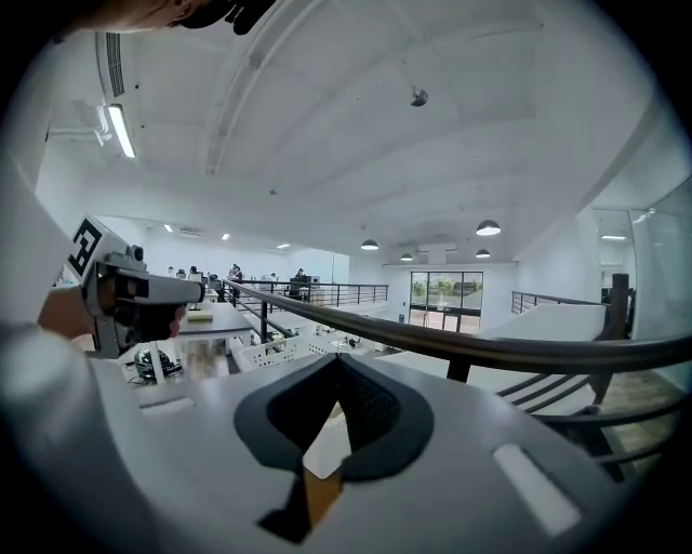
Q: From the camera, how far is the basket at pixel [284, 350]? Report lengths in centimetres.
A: 51.5 cm
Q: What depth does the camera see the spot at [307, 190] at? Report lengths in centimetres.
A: 418.5 cm
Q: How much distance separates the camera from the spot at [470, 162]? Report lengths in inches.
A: 93.5 in
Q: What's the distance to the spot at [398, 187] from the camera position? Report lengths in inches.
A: 146.6 in
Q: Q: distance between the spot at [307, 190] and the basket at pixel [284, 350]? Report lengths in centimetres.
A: 451.4 cm
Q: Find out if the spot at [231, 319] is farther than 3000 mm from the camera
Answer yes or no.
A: no
